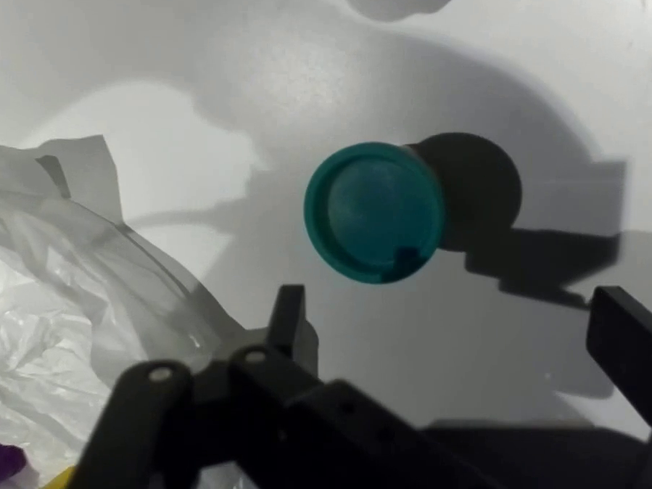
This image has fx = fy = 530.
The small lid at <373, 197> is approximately 5.0 centimetres in width.
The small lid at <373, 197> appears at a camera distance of 18.7 centimetres.
